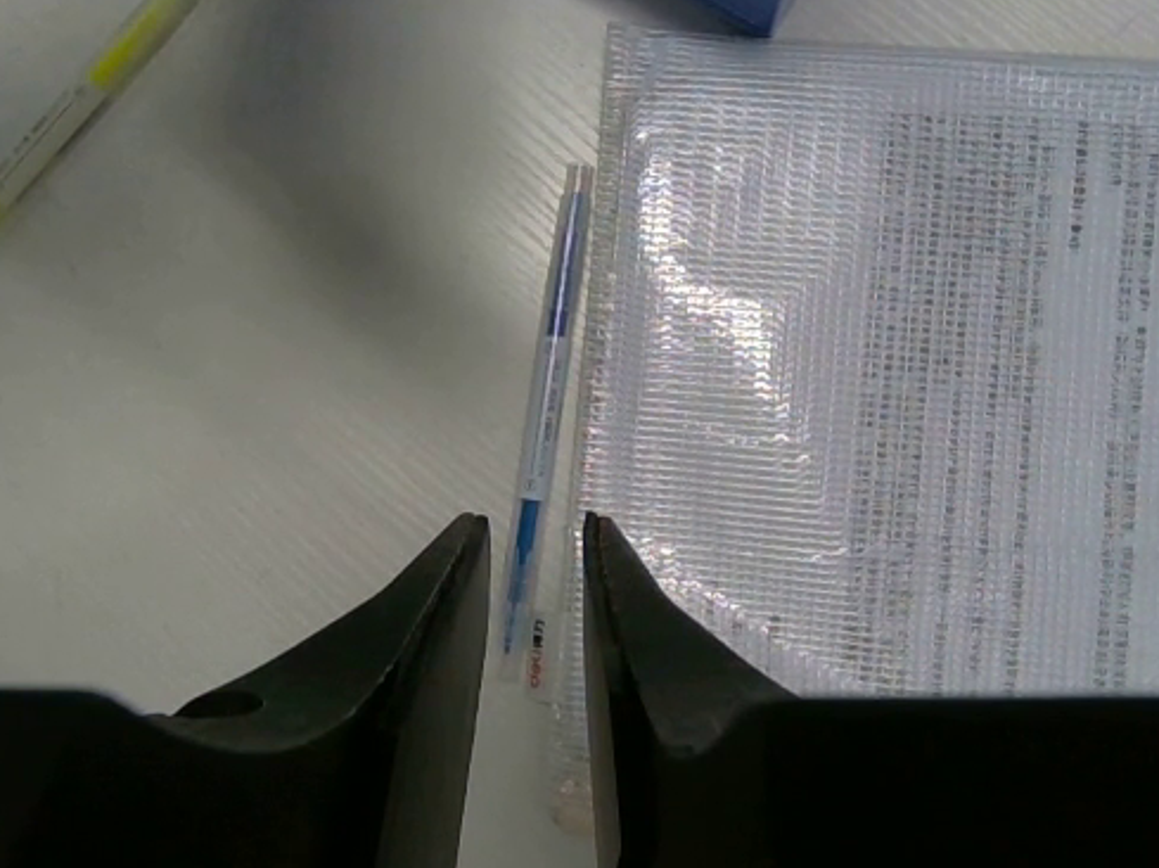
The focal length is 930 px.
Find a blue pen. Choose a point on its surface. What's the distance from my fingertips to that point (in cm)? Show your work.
Where the fingertips would meet: at (534, 539), depth ≈ 14.9 cm
Blue pen: at (565, 273), depth ≈ 28.1 cm
Ahead = object depth − fingertip depth = 28.1 − 14.9 = 13.2 cm
Right of the fingertips ≈ 0.4 cm
Down from the fingertips ≈ -6.6 cm
Total distance = √(ahead² + right² + down²) = √(13.2² + 0.4² + (-6.6)²) = 14.8 cm
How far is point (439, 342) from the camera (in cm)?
28.4
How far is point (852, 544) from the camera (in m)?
0.268
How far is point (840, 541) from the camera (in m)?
0.269
